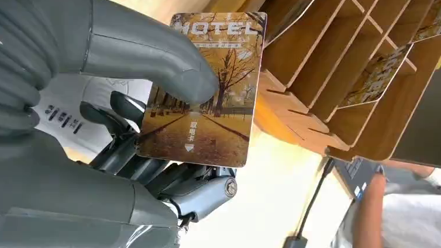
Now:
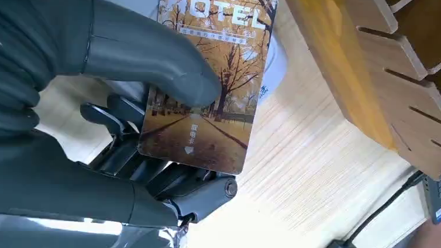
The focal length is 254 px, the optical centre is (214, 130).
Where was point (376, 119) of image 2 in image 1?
[278, 125]
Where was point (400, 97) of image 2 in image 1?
[282, 106]
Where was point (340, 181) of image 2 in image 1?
[274, 183]
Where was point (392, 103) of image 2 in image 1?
[281, 111]
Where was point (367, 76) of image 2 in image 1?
[261, 97]
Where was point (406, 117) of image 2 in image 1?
[291, 118]
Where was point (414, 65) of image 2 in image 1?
[279, 85]
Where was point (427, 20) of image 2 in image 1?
[280, 58]
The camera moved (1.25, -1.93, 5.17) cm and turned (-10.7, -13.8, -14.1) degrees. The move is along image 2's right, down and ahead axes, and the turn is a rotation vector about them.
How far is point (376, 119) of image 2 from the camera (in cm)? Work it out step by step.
In image 1: (278, 125)
Lens distortion: small
Corrected for the turn = (278, 125) rotated by (10.7, 13.8, 14.1) degrees = (355, 100)
Parallax in x = 355 - 376 = -21 px
Pixels from centre = 355 - 214 = 141 px
Depth = (focal length × move right - pixels from centre × move ahead) / parallax = (254 × 1.25 - 141 × 5.17) / (-21) = (317.5 - 728.97) / (-21) = -411.47 / (-21) = 19.6 cm
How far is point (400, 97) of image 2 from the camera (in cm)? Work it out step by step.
In image 1: (282, 106)
Lens distortion: small
Corrected for the turn = (282, 106) rotated by (10.7, 13.8, 14.1) degrees = (367, 80)
Parallax in x = 367 - 400 = -33 px
Pixels from centre = 367 - 214 = 153 px
Depth = (focal length × move right - pixels from centre × move ahead) / parallax = (254 × 1.25 - 153 × 5.17) / (-33) = (317.5 - 791.01) / (-33) = -473.51 / (-33) = 14.3 cm
